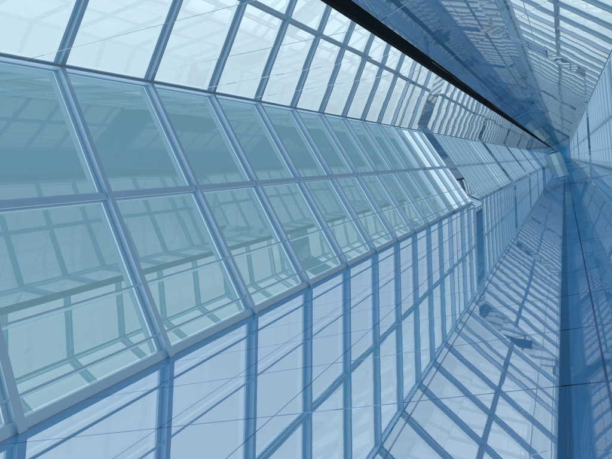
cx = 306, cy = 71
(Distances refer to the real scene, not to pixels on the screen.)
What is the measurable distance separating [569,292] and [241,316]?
5169mm

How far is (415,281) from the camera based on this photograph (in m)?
7.08

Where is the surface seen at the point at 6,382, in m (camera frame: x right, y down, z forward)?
(-2.82, 2.92, 4.77)

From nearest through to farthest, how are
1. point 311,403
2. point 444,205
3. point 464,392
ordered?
point 464,392 → point 311,403 → point 444,205

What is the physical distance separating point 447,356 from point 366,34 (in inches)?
191

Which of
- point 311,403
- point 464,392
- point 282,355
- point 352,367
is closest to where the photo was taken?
point 464,392

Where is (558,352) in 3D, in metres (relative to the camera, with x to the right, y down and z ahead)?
(1.55, 1.72, 3.10)

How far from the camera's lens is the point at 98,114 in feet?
173

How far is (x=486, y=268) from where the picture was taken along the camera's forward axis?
6634mm

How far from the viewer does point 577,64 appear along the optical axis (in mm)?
18941

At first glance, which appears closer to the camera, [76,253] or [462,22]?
[462,22]

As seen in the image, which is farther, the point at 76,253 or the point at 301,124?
the point at 76,253

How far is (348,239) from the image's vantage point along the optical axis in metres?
32.3

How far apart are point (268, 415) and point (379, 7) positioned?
484cm

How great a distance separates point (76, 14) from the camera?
586cm

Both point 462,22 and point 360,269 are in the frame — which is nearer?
point 462,22

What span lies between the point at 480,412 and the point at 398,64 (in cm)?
784

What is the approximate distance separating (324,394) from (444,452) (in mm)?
1386

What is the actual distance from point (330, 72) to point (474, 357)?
7.19 m

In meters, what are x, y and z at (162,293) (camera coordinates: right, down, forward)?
(-12.87, 19.87, 45.31)

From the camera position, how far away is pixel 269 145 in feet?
131

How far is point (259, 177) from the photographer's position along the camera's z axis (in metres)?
39.6

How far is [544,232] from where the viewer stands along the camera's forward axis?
8.60 m
